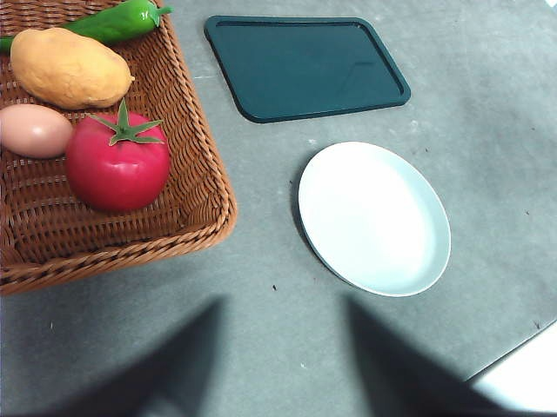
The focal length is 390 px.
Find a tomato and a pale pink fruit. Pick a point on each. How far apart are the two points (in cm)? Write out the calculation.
Tomato: at (117, 162), depth ≈ 28.7 cm
Pale pink fruit: at (32, 131), depth ≈ 31.2 cm
Gap across the image ≈ 8.2 cm
Depth gap = 31.2 - 28.7 = 2.5 cm
Total distance = √(gap across the image² + depth gap²) = √(8.2² + 2.5²) = 8.6 cm
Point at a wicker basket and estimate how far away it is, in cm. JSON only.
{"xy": [196, 187], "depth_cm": 34.7}
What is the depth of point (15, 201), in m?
0.317
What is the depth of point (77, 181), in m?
0.295
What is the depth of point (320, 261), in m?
0.402
